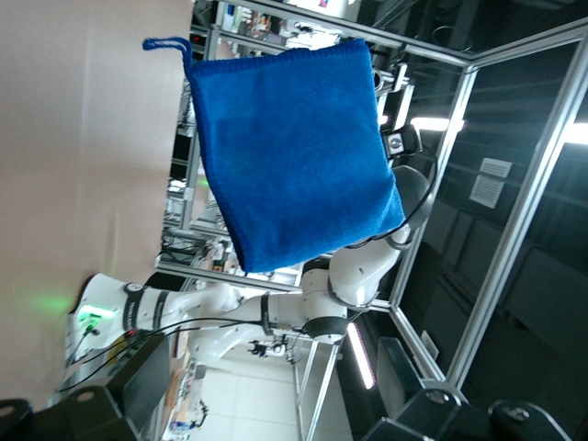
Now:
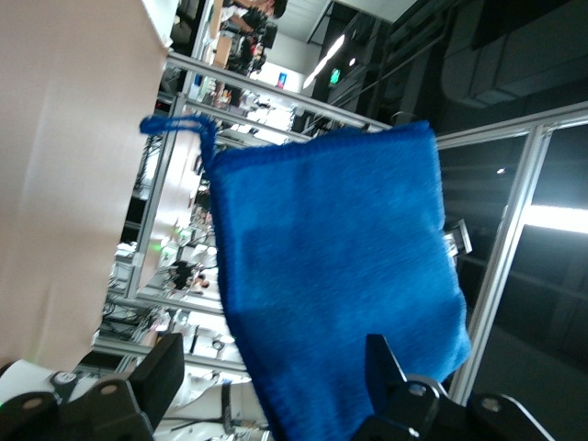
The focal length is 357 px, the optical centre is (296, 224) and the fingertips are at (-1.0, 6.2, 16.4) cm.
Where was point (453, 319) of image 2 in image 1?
[380, 193]
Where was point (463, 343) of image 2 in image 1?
[391, 213]
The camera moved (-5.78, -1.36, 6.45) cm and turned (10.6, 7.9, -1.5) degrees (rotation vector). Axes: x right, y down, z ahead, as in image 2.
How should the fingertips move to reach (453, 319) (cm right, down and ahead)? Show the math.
In image 1: (380, 193)
Lens distortion: small
Without the rotation = (380, 193) rotated by (-10.6, -7.9, 1.5) degrees = (329, 261)
Disparity in x = 329 - 453 = -124 px
Pixels from centre = 329 - 296 = 33 px
Depth = (focal length × move right - pixels from centre × move ahead) / disparity = (357 × (-5.78) - 33 × 6.45) / (-124) = (-2063.46 - 212.85) / (-124) = -2276.31 / (-124) = 18.4 cm
Right of the camera = (x - centre x) × depth / focal length = (453 - 296) × 18.4 / 357 = 8.1 cm
Down from the camera = (y - centre y) × depth / focal length = (319 - 224) × 18.4 / 357 = 4.9 cm
Offset = (right, down, depth) - fingertips = (8.1, 4.9, 18.4) - (-1.0, 6.2, 16.4) = (9.1, -1.3, 2.0) cm
Is that point where the fingertips would close? no
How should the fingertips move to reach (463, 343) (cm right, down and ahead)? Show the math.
In image 1: (391, 213)
Lens distortion: small
Without the rotation = (391, 213) rotated by (-10.6, -7.9, 1.5) degrees = (340, 281)
Disparity in x = 340 - 463 = -123 px
Pixels from centre = 340 - 296 = 44 px
Depth = (focal length × move right - pixels from centre × move ahead) / disparity = (357 × (-5.78) - 44 × 6.45) / (-123) = (-2063.46 - 283.8) / (-123) = -2347.26 / (-123) = 19.1 cm
Right of the camera = (x - centre x) × depth / focal length = (463 - 296) × 19.1 / 357 = 8.9 cm
Down from the camera = (y - centre y) × depth / focal length = (343 - 224) × 19.1 / 357 = 6.4 cm
Offset = (right, down, depth) - fingertips = (8.9, 6.4, 19.1) - (-1.0, 6.2, 16.4) = (9.9, 0.2, 2.7) cm
Is that point where the fingertips would close? no
